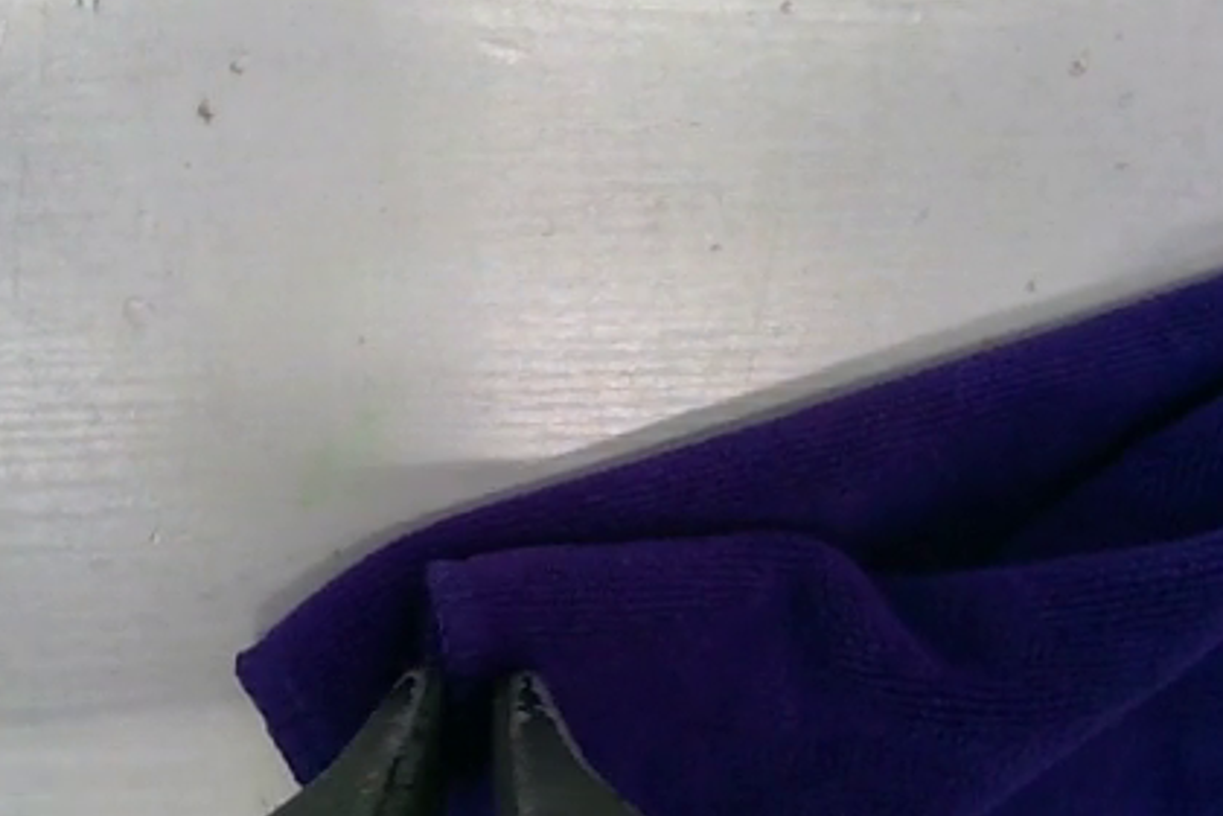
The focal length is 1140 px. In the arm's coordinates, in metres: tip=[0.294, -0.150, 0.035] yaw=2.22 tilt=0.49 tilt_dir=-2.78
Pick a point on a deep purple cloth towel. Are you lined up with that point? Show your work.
Deep purple cloth towel: pixel (1064, 619)
Going straight down, the gripper lands at: (467, 652)
Error right in the picture ~ 0.086 m
Error up in the picture ~ 0.001 m
Picture right, in the arm's axes = (cos(yaw), sin(yaw)) = (cos(2.22), sin(2.22)) = (-0.605, 0.797)
Picture up, in the arm's axes = (-sin(yaw), cos(yaw)) = (-0.797, -0.605)
Move = error right * picture right + error up * picture up = 0.086 * (-0.605, 0.797) + 0.001 * (-0.797, -0.605) = (-0.053, 0.068) m
Target = tip + move = (0.294, -0.150) + (-0.053, 0.068) = (0.241, -0.082) m
Distance to move = sqrt((-0.053)**2 + 0.068**2) = 0.086 m
Lined up (within 0.02 m)? 0.086 >= 0.02, so no
